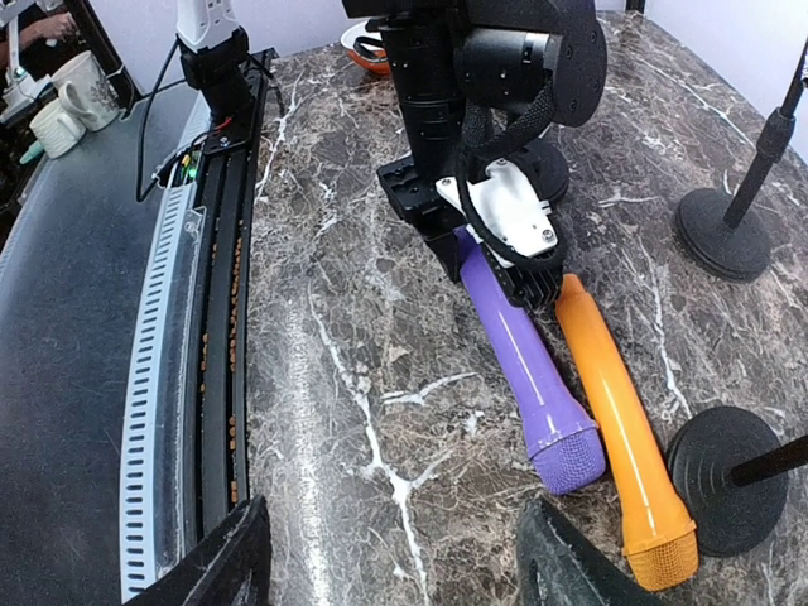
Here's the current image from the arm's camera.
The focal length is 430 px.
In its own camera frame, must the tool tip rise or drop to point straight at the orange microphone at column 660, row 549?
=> down
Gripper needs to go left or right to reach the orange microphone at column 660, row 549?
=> right
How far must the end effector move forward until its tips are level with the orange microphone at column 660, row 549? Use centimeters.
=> 4.8
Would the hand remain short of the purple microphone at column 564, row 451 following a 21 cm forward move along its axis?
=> no
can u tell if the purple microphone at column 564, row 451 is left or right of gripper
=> right
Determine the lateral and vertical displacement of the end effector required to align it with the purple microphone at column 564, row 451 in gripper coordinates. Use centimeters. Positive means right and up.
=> 10.0, -9.0
